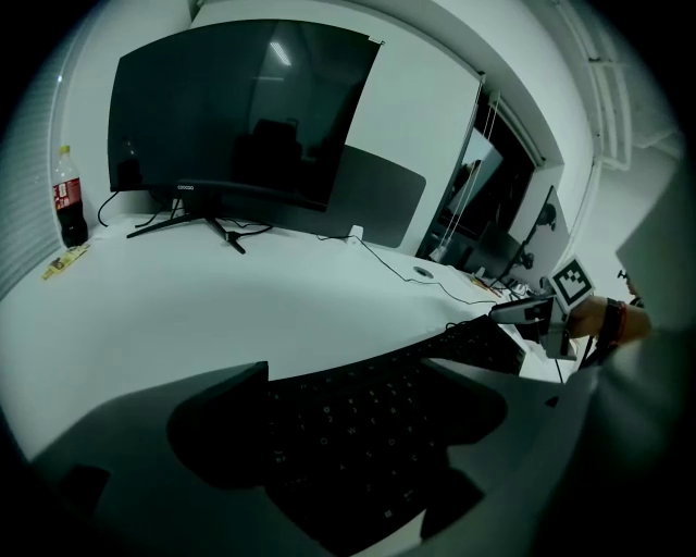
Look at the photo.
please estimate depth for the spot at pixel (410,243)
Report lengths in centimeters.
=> 78.5 centimeters
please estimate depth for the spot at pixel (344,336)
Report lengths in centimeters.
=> 20.1 centimeters
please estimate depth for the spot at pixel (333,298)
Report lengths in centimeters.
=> 25.8 centimeters
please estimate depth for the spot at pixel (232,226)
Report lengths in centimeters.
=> 37.7 centimeters
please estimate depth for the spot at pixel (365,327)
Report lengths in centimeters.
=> 22.4 centimeters
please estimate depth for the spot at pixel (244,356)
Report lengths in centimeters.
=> 14.0 centimeters
